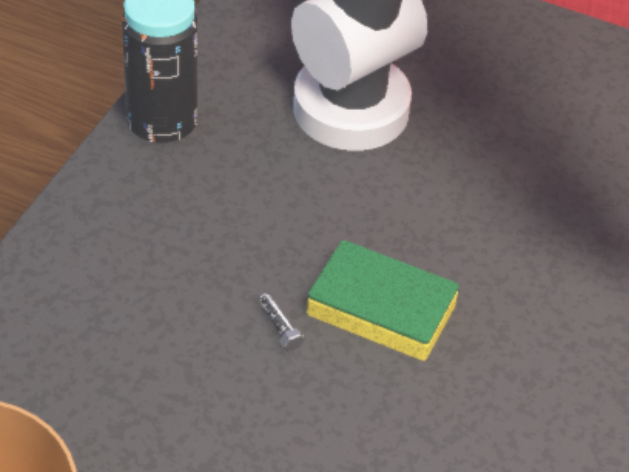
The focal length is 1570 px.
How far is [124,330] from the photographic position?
1.353m

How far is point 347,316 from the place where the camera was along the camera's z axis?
53.18 inches

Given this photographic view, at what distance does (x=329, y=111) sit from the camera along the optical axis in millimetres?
1503

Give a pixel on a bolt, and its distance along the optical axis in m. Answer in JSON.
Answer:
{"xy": [281, 323], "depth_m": 1.349}

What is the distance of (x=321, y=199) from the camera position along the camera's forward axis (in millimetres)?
1472

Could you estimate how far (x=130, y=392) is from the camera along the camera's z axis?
130.9 centimetres

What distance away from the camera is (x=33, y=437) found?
1189mm

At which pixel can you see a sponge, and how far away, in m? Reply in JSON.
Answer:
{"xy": [383, 300], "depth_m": 1.354}

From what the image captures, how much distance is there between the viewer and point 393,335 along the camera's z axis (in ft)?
4.396
